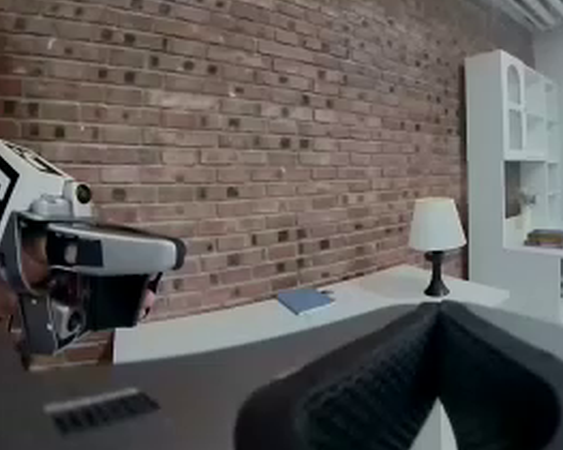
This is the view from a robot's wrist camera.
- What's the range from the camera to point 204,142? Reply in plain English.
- Maybe 1.2 meters.
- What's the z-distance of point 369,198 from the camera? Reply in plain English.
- Point 369,198 sits about 1.5 meters away.
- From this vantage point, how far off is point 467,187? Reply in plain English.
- Estimated at 1.8 meters.
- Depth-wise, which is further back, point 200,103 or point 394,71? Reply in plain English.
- Point 394,71, it's more distant.
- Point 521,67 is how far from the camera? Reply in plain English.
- Its depth is about 1.4 meters.
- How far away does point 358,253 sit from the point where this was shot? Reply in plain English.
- Depth: 1.5 meters.
